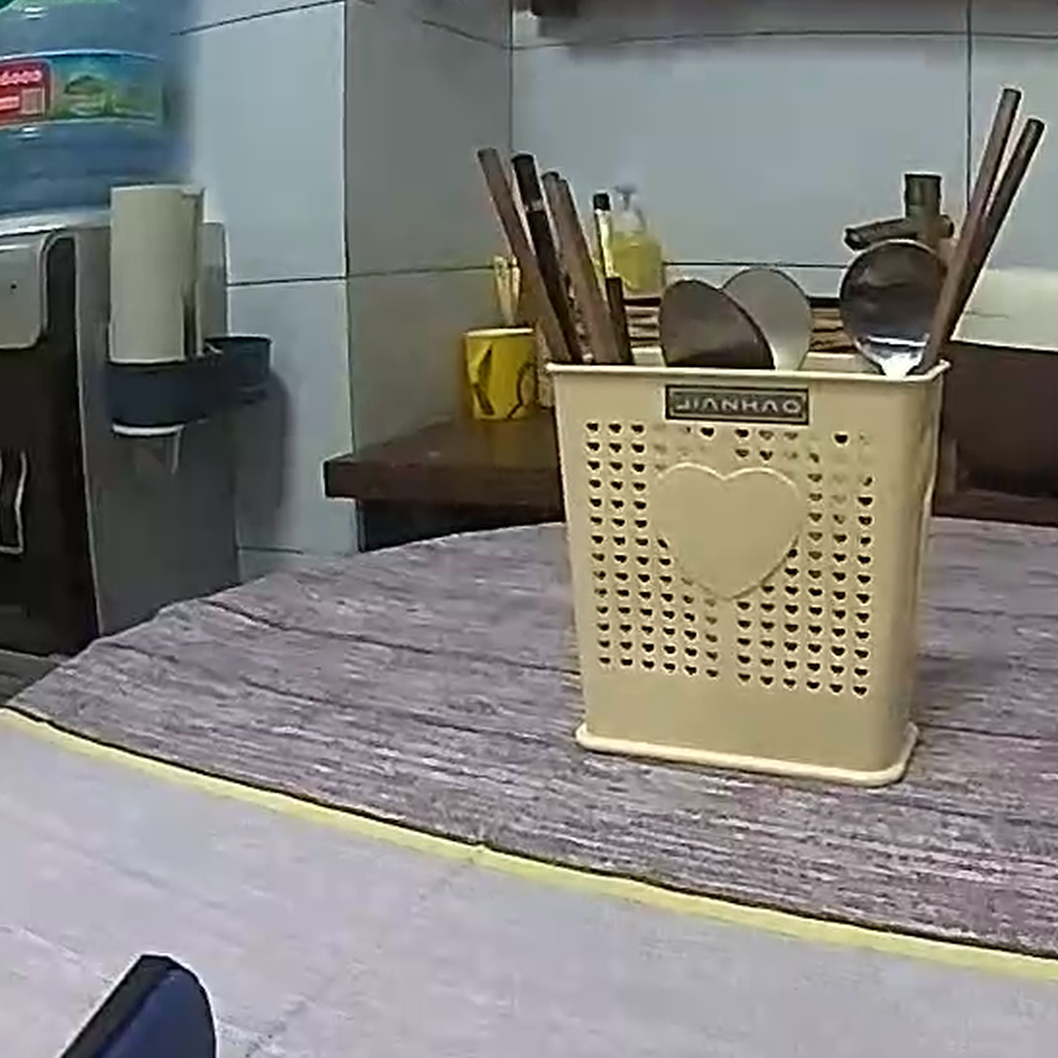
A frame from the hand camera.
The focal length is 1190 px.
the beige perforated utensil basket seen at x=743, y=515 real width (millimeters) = 133
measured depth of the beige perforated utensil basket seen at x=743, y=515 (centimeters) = 43
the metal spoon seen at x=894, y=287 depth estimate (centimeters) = 44
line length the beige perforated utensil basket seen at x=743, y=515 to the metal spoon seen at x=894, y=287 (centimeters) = 11
